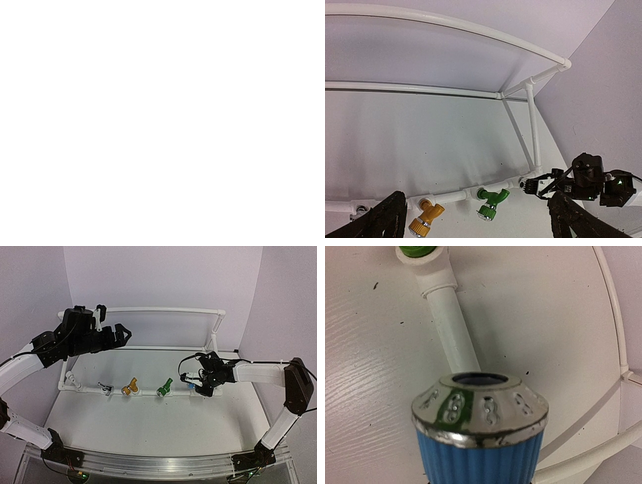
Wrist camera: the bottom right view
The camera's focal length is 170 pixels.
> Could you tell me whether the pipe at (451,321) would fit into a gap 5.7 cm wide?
Yes.
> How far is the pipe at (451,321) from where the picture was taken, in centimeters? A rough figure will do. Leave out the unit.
14
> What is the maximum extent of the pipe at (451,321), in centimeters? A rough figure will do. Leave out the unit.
7
